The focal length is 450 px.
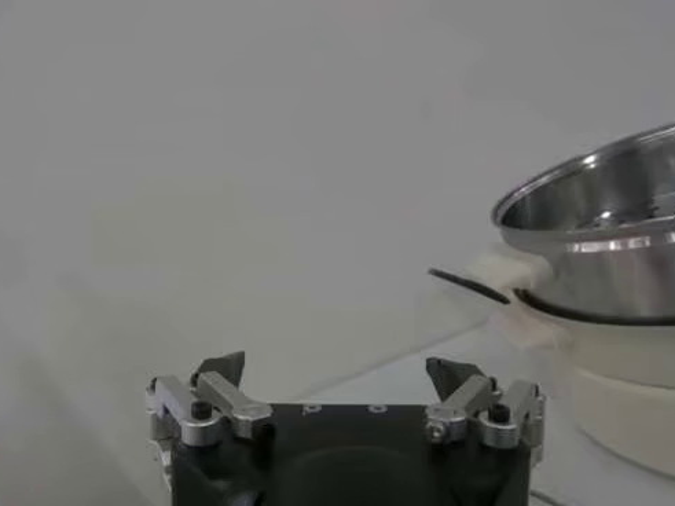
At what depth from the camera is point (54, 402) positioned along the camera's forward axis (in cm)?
70.0

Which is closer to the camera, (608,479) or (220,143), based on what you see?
(608,479)

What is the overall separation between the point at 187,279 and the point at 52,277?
0.205m

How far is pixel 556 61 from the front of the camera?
0.649 m

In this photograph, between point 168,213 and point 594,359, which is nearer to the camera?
point 594,359

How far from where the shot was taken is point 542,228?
49.7 centimetres

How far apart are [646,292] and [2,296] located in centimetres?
80.1

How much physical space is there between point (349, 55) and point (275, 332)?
1.366 ft

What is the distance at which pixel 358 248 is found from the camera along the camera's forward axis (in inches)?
26.77

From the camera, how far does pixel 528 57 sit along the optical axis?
643 mm

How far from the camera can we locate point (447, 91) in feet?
2.111

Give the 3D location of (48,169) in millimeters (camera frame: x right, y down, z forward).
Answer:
(-417, -120, 626)

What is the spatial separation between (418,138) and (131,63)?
1.358 ft

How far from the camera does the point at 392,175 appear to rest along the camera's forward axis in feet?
2.170

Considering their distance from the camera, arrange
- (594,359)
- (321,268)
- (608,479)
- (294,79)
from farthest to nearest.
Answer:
(321,268)
(294,79)
(608,479)
(594,359)

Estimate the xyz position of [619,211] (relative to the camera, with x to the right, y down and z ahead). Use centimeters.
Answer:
(31.1, -4.6, 51.4)

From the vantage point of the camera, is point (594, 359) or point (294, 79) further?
point (294, 79)

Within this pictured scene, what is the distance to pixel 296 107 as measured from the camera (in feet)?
2.072

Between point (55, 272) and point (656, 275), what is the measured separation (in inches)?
28.58

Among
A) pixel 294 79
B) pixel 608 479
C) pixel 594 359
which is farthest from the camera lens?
pixel 294 79

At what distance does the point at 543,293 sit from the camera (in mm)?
383

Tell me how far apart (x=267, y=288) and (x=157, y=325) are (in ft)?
0.595

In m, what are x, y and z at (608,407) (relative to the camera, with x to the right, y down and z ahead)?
(0.221, 0.126, 0.378)
